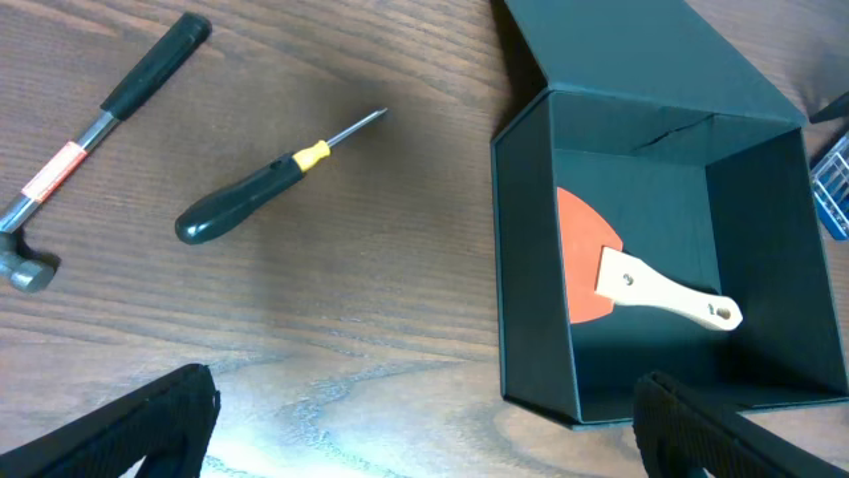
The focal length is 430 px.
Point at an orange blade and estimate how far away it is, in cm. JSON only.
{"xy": [588, 234], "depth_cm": 30.9}
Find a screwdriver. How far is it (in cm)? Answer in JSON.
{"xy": [226, 207], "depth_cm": 24.4}
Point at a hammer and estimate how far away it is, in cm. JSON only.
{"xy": [31, 272], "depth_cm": 21.8}
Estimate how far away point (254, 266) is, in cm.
25.9
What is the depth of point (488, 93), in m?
0.324
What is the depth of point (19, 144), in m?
0.238
